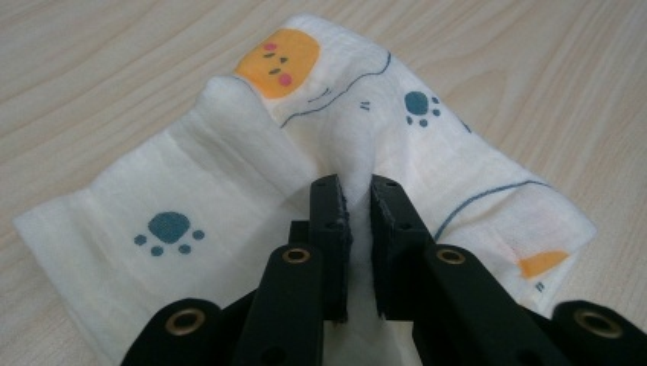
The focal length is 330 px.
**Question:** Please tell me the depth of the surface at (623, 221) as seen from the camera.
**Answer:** 0.127 meters

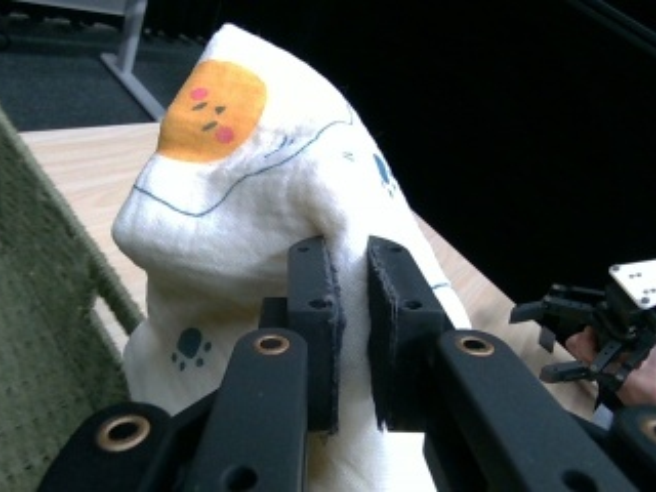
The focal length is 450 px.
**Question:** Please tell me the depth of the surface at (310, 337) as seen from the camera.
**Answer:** 0.077 meters

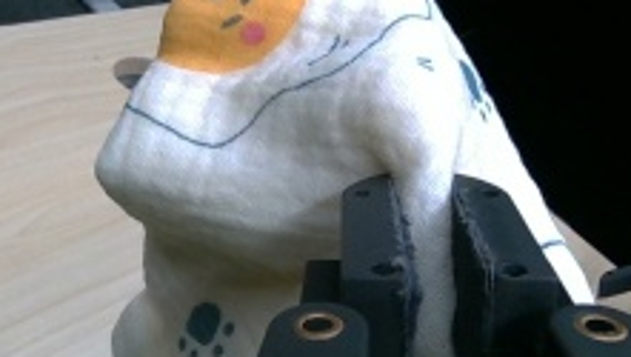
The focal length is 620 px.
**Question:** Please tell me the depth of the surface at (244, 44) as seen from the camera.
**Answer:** 0.132 meters

